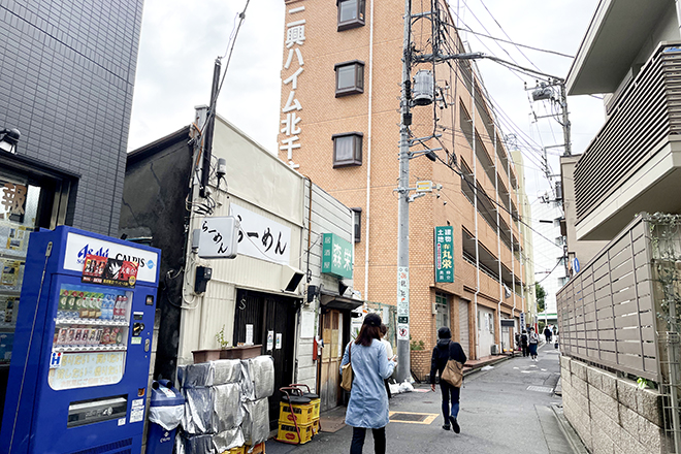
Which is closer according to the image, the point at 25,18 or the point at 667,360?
the point at 667,360

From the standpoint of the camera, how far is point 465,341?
933 inches

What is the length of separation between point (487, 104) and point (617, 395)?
28.8 meters

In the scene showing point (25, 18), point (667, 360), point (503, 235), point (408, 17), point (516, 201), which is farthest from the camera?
point (516, 201)

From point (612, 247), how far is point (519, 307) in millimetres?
41221

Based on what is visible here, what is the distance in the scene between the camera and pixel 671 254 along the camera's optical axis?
171 inches

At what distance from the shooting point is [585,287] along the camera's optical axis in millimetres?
7508

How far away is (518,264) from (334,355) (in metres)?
37.8

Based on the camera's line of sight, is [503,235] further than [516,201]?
No

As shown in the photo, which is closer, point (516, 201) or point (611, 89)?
point (611, 89)

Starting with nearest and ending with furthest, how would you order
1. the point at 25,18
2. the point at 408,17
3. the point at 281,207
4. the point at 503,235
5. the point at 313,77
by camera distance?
the point at 25,18 → the point at 281,207 → the point at 408,17 → the point at 313,77 → the point at 503,235

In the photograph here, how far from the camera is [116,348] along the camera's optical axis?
4.95 meters

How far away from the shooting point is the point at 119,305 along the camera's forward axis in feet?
16.7

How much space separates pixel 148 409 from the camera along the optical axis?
5.64 metres

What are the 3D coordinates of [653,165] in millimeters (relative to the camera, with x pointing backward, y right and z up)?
(-6582, 4462, 875)

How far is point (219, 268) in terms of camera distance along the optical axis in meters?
7.09

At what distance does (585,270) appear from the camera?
7664 millimetres

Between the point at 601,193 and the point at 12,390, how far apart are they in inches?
383

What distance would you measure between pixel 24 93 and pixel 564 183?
1704 cm

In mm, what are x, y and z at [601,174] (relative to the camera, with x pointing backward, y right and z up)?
(-9266, 5226, 1045)

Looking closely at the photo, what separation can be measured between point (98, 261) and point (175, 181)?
261cm

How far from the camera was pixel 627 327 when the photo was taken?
5008 mm

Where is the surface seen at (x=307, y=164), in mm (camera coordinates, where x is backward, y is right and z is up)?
(-21109, -1485, 2853)
